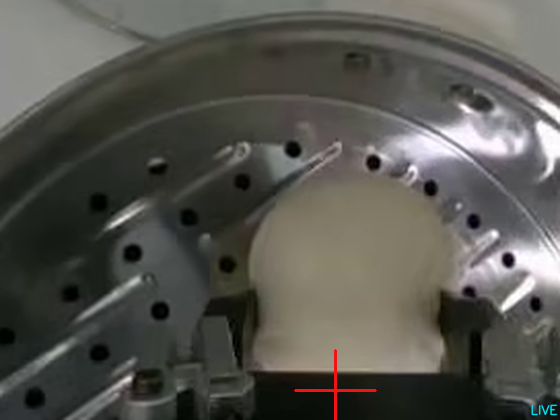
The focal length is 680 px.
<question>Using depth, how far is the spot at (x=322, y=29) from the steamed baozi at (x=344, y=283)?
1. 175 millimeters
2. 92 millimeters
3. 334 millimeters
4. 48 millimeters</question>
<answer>2</answer>
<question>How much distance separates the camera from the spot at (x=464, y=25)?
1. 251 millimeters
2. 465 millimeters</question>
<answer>2</answer>
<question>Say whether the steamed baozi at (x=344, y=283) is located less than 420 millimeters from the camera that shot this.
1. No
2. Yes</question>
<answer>2</answer>
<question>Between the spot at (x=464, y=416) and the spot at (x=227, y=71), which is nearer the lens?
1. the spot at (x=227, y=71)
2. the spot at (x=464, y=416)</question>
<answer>2</answer>
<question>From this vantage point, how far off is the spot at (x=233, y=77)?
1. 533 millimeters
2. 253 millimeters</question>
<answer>2</answer>
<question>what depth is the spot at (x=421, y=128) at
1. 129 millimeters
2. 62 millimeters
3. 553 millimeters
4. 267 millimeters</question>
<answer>4</answer>
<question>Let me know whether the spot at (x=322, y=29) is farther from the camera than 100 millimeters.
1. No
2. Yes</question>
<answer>2</answer>
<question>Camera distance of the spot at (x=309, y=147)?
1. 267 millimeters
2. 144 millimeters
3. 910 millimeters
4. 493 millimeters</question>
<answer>1</answer>
